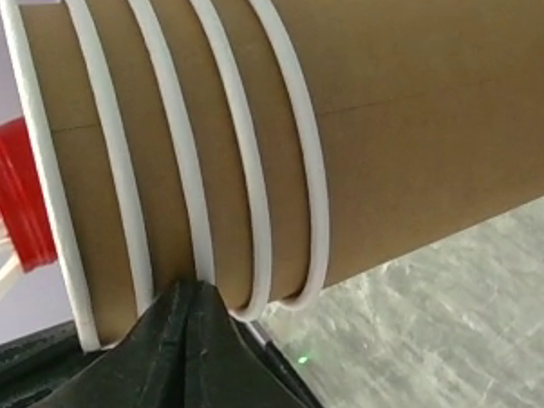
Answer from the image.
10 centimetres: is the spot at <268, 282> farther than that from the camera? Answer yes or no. yes
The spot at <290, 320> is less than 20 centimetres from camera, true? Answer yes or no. no
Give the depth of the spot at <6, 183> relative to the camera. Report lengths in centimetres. 44.9
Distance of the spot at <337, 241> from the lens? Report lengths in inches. 6.1
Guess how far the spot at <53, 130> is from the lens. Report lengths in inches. 5.0
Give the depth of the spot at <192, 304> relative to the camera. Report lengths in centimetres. 12.8
